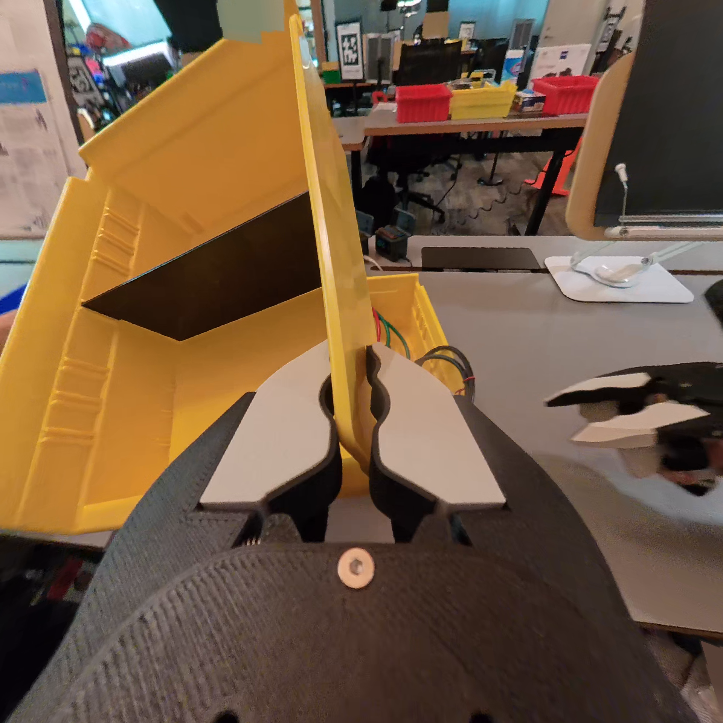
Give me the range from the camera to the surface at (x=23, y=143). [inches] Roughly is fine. About 24 in.
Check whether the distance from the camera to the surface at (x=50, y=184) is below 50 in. Yep.
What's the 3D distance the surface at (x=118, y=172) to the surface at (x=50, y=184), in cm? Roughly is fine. About 61 cm.
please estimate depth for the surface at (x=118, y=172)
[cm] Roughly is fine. About 26 cm.
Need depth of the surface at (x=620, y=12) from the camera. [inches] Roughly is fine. About 155 in.
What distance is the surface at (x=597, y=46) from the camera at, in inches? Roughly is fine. About 140 in.
